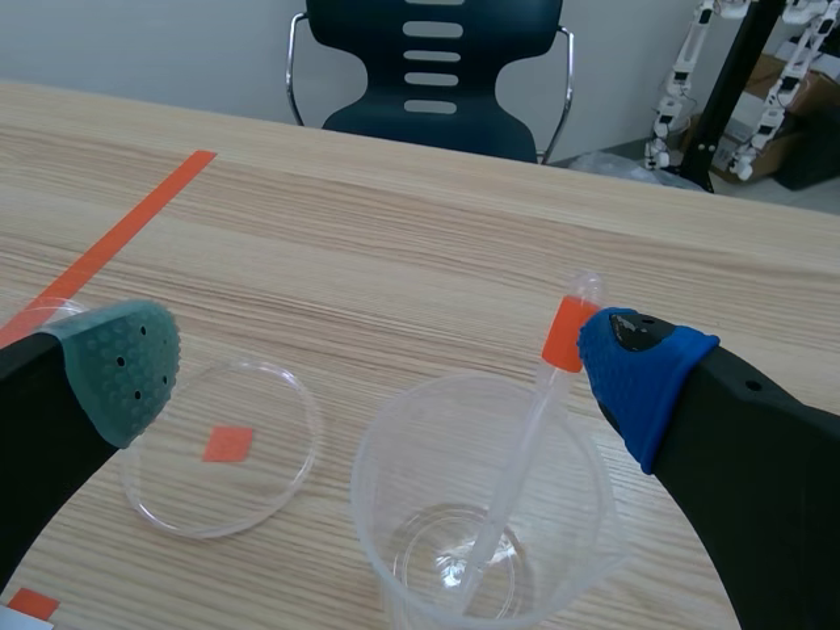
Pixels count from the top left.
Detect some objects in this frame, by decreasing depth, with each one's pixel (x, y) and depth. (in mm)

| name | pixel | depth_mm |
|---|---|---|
| clear plastic bag | [601, 163] | 1486 |
| cardboard box | [817, 91] | 1476 |
| dark blue chair | [433, 67] | 1001 |
| orange tape strip | [67, 284] | 324 |
| clear petri dish | [19, 319] | 303 |
| clear petri dish | [232, 442] | 255 |
| orange tape strip | [225, 444] | 254 |
| clear plastic cup | [425, 477] | 247 |
| orange tape strip | [30, 603] | 205 |

